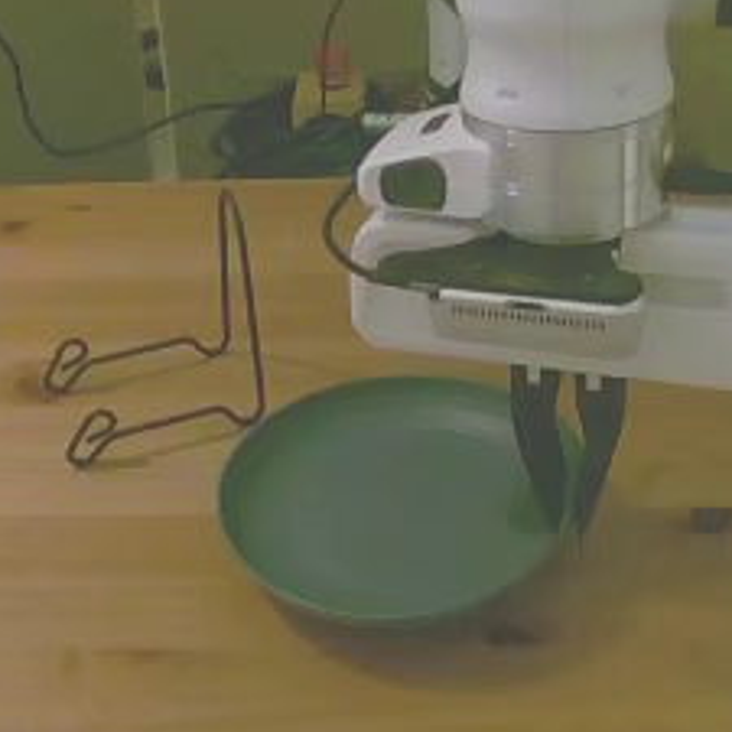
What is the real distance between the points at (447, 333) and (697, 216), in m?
0.124
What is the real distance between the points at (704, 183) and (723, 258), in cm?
3.1
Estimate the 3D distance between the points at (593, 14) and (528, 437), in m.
0.216
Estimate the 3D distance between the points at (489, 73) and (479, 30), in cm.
1.7
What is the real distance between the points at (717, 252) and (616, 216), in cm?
4.4
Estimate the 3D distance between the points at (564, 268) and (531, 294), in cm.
1.9
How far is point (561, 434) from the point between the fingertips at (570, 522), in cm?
5.1
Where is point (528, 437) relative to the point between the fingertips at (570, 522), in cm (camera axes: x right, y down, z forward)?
-2.5, -4.5, -2.6
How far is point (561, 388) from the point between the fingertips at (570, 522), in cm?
7.6
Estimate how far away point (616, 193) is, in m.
0.496
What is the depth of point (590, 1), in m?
0.460
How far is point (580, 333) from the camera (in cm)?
54.9
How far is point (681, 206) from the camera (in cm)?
51.9
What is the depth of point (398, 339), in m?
0.591
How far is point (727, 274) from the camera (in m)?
0.509
